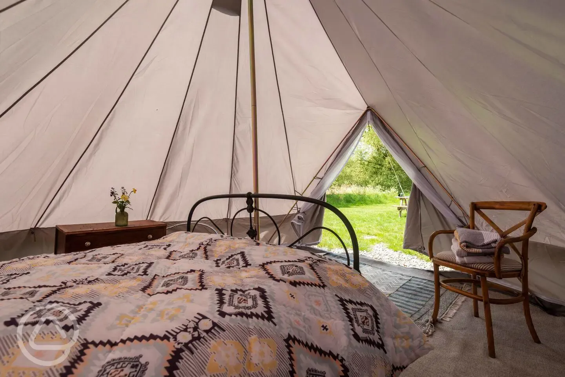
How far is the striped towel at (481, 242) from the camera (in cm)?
218.9
